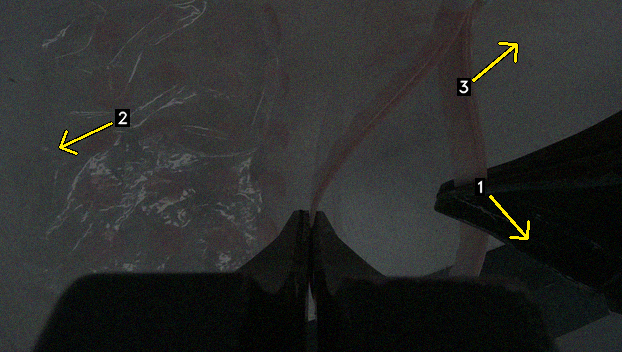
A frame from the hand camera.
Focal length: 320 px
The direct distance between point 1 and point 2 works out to 33.3 centimetres.
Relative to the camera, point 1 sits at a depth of 15.5 centimetres.
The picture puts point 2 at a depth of 25.5 centimetres.
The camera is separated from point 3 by 29.7 centimetres.
